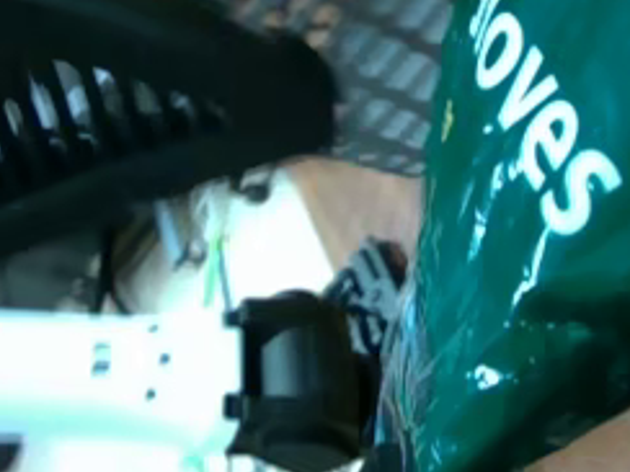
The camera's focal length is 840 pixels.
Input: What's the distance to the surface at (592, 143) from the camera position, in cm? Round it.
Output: 6 centimeters from the camera.
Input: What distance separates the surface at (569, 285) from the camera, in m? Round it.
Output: Close to 0.06 meters.
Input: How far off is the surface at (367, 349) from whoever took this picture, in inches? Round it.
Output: About 23 inches from the camera.
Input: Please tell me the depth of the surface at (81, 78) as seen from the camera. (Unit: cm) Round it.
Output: Maybe 11 centimeters.
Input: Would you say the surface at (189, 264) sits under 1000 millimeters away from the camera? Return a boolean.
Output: false
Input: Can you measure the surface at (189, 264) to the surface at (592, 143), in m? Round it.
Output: Straight line: 2.52 meters.
